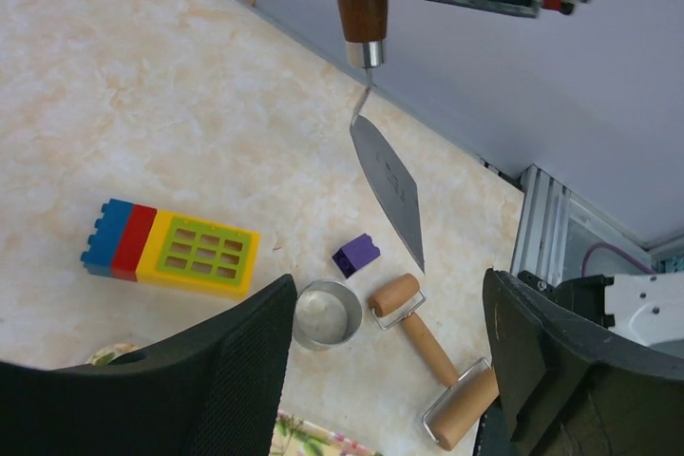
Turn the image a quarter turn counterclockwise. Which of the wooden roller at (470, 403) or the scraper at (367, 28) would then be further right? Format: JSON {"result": "the wooden roller"}
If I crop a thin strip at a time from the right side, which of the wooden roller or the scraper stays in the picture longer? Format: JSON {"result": "the scraper"}
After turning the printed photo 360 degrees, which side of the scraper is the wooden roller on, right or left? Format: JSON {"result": "right"}
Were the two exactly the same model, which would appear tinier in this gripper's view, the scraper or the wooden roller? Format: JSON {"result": "the wooden roller"}
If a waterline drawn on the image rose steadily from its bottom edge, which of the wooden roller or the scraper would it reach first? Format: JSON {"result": "the wooden roller"}
